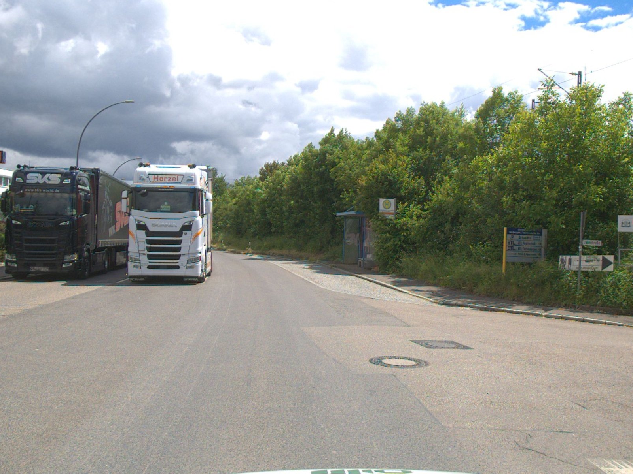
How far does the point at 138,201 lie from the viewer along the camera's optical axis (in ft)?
73.4

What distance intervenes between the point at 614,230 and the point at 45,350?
1730 centimetres

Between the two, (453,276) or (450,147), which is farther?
(450,147)

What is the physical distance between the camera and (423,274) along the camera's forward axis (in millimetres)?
26581

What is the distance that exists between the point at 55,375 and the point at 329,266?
2916 cm

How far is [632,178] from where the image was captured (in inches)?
819

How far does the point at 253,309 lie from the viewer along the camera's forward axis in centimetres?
1432

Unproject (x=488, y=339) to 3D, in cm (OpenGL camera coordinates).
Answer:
(298, -169, -1100)

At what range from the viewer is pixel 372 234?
32.1 meters

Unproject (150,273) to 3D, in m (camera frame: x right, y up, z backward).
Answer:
(-5.48, -1.14, -21.26)

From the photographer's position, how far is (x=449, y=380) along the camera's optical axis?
725 cm

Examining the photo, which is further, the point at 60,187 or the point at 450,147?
the point at 450,147

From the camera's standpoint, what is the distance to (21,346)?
8923mm

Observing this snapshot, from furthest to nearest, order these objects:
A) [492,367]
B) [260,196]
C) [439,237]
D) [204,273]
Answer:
[260,196], [439,237], [204,273], [492,367]

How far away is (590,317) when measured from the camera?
1612cm

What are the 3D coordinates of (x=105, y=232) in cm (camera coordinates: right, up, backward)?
(-863, 18, -2631)

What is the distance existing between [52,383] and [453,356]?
5144mm

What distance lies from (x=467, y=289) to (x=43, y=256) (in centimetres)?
1448

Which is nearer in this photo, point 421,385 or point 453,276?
point 421,385

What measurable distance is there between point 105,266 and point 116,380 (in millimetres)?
20745

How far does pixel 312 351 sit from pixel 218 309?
18.2 ft

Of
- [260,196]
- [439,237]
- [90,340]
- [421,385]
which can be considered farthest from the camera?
[260,196]

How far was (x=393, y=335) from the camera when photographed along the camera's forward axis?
10.7 m
